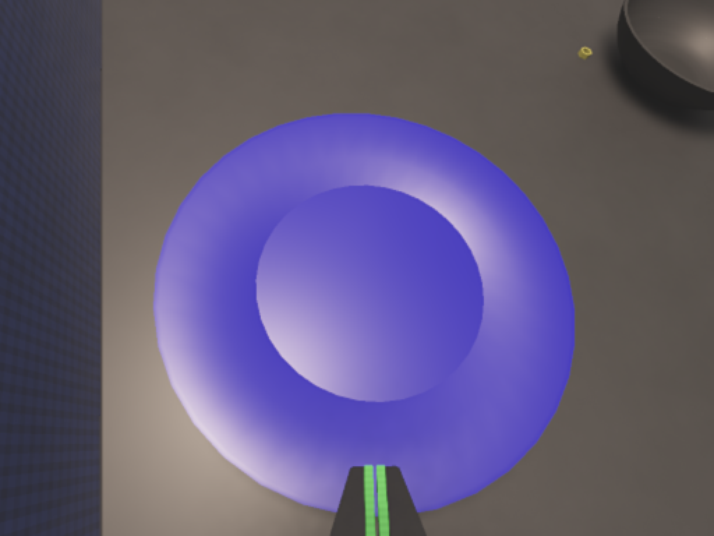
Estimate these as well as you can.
Question: How much distance lies between the plate seen at (364, 310) and the nut seen at (585, 53), point to point?
Answer: ~33.8 centimeters

Question: If I drew a straight line from the spot at (690, 274) to the spot at (653, 415), how long would it be?
Answer: ~11.8 centimeters

Question: Which of the two, the spot at (635, 116) or the spot at (692, 468), is further from the camera?
Answer: the spot at (635, 116)

Question: what is distance between the spot at (635, 116) and the spot at (692, 468)
Answer: ~28.8 centimeters

